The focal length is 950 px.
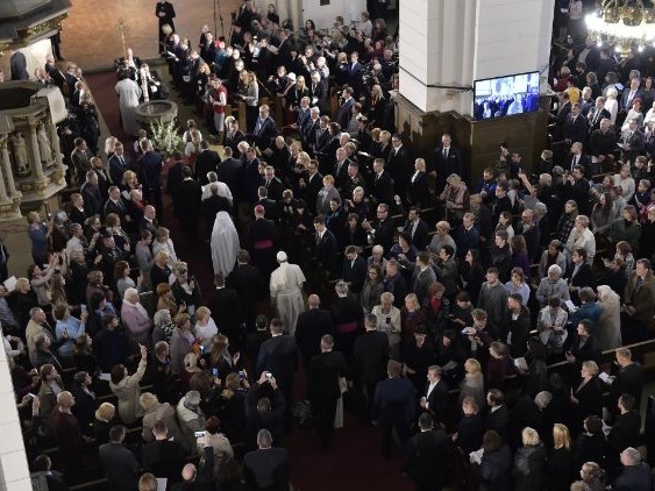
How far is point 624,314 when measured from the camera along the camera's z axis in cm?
1107

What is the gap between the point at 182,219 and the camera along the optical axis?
14.2 m

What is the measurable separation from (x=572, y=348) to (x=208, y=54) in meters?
12.8

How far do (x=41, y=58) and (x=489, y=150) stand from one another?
9863 mm

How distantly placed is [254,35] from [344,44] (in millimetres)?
2100

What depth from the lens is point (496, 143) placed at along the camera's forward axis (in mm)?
15308

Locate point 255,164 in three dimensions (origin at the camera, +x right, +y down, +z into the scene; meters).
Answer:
(-1.06, -1.18, 13.85)

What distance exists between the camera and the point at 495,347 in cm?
936

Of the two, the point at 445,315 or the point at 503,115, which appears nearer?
the point at 445,315

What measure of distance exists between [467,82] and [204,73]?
231 inches

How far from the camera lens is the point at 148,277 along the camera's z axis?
473 inches

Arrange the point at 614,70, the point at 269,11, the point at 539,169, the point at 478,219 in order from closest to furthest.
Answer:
the point at 478,219
the point at 539,169
the point at 614,70
the point at 269,11

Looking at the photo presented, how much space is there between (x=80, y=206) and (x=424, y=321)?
5111mm

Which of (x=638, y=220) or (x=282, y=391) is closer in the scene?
(x=282, y=391)

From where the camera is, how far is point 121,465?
330 inches

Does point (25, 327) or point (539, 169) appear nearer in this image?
point (25, 327)

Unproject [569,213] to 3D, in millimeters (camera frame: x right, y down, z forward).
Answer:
(3066, -405, 11987)

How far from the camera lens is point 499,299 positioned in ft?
34.6

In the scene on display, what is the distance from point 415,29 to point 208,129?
5508mm

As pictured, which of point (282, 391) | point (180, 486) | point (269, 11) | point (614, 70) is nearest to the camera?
point (180, 486)

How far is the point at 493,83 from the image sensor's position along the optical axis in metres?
14.9

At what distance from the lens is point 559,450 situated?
8340 millimetres

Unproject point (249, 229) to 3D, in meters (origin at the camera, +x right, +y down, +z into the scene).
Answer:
(-1.02, -0.21, 12.42)
